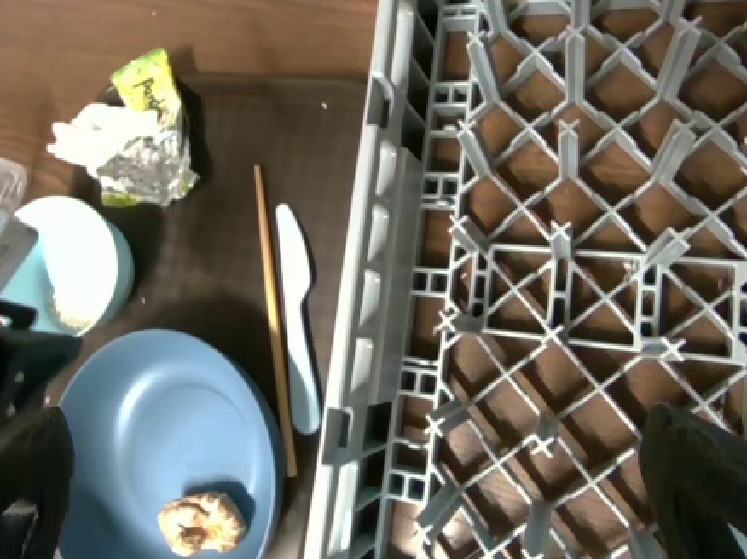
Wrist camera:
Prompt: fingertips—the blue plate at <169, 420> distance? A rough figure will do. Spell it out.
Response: Thirty-nine centimetres

